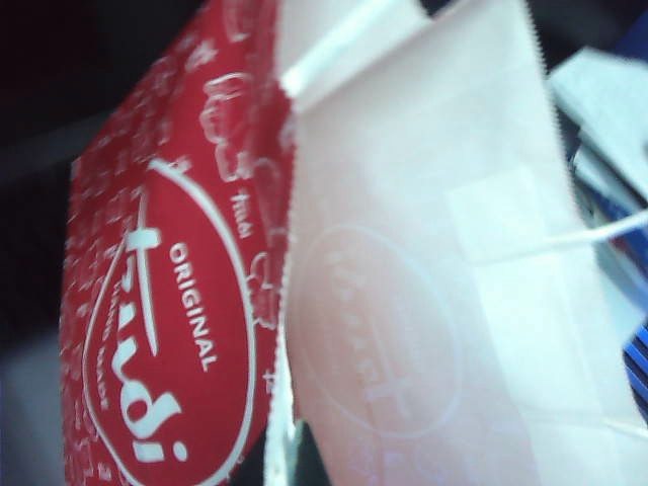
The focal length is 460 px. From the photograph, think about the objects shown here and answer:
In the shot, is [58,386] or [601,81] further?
[601,81]

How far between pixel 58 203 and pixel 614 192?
2.200 feet

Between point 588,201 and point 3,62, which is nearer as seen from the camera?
point 3,62

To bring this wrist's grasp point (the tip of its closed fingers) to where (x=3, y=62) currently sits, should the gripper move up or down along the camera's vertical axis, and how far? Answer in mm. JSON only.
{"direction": "up", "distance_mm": 149}

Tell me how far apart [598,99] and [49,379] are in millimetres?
747

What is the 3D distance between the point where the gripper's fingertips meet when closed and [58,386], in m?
0.360

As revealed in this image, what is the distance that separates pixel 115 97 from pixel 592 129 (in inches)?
23.26

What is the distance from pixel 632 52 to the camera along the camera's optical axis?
734 mm

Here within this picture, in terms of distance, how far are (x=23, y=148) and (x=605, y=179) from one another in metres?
0.674

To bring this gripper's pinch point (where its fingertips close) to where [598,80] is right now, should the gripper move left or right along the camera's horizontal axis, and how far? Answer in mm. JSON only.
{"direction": "right", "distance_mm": 406}

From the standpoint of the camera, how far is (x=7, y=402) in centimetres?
35.7

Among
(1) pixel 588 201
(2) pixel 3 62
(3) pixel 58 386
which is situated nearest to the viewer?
(2) pixel 3 62

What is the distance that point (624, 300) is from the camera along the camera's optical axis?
62.8 cm

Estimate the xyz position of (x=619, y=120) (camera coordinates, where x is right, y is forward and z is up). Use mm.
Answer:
(406, 654, 175)

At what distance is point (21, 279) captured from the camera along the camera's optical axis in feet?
1.235

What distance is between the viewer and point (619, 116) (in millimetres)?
659

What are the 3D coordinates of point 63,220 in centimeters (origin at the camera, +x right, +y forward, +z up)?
(-23.6, 40.6, 2.1)

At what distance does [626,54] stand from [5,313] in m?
0.899

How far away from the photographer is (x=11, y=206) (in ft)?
1.301

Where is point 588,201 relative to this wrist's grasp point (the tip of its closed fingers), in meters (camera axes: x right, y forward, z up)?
(0.377, 0.570, 0.099)

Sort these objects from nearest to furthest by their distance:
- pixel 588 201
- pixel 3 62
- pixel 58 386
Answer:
pixel 3 62
pixel 58 386
pixel 588 201

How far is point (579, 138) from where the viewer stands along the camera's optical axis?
64.5cm

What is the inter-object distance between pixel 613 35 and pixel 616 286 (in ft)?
1.342

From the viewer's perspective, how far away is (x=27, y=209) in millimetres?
400

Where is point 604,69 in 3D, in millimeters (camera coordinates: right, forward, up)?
(418, 709, 269)

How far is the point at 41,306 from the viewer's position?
38.0cm
